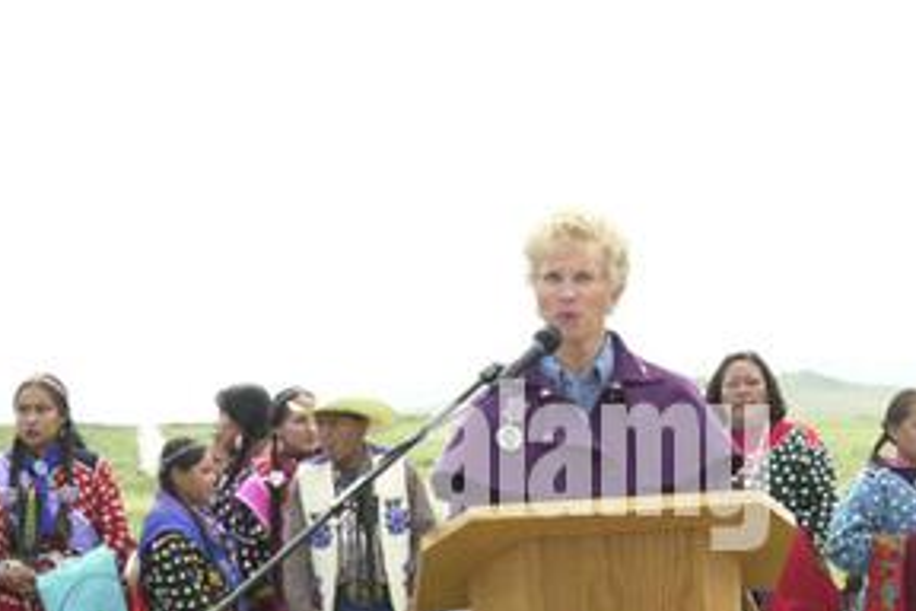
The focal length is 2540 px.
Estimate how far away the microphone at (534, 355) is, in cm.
549.6
